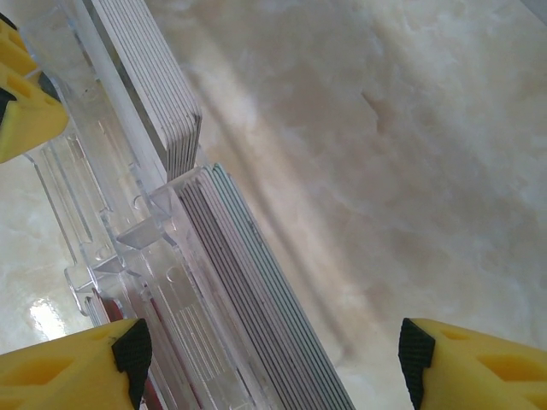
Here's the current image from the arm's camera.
Check if the point at column 74, row 81 is closer to camera than the point at column 412, row 252.
no
What is the depth value of the point at column 96, row 283? Answer in millimeters. Roughly is fine. Just the number.
197
Judging from the image, how far is the point at column 491, row 31 from the point at column 199, row 78? Answer in millimeters. Roughly is fine. Just the number.
181
What depth would a depth sensor at the camera report for the point at column 36, row 184? Answer in millimeters. Roughly is fine. Just the number.
209
Estimate how far the point at column 96, row 283 lies from the point at column 36, row 184 in the physical scene. Answer in millimeters. Roughly is fine. Just the number.
75
How far apart are the point at column 412, row 252 and the point at column 412, row 49 in real space, point to point? Answer in millimeters. Roughly is fine. Just the number.
124
Give the depth of the point at column 491, row 31 relative to the camera. Answer in millimeters. Roughly is fine. Just the number.
202
